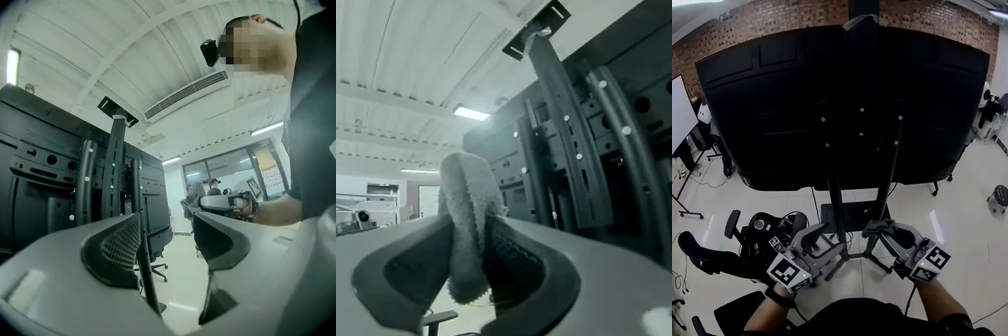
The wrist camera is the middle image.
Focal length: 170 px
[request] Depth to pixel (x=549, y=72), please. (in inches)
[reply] 15.4 in from the camera.
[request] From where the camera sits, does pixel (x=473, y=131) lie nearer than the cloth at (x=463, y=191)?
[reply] no
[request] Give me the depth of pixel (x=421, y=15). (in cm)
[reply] Pixel (x=421, y=15) sits about 99.6 cm away.
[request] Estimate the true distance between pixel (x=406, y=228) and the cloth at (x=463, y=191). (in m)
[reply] Estimated: 0.039 m.
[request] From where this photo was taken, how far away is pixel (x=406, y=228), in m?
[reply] 0.078 m or so.
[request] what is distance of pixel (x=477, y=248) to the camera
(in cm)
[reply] Around 10.1 cm.
